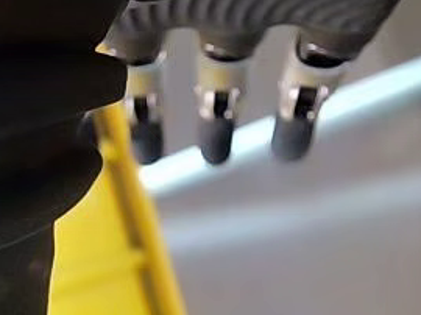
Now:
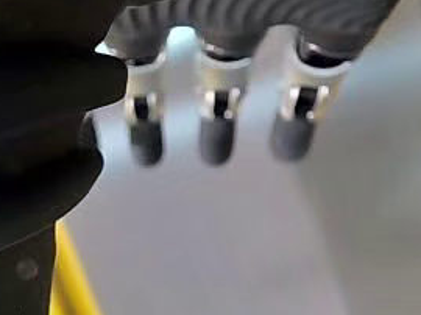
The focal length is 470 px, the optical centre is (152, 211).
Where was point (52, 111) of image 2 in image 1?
on the gripper
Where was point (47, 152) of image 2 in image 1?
on the gripper
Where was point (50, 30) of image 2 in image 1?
on the gripper
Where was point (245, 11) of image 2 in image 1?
on the gripper
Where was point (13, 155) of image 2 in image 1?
on the gripper
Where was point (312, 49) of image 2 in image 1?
on the gripper
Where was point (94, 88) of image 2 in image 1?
on the gripper
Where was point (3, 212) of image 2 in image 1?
on the gripper
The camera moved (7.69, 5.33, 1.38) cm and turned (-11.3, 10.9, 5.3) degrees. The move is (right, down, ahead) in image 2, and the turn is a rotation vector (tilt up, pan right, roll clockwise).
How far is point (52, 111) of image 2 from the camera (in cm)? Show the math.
Same point in image 1: it moves with the camera, so can't triangulate
Depth by eye ≈ 6.1 cm
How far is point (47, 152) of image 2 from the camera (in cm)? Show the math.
Same point in image 1: it moves with the camera, so can't triangulate
Depth by eye ≈ 6.7 cm
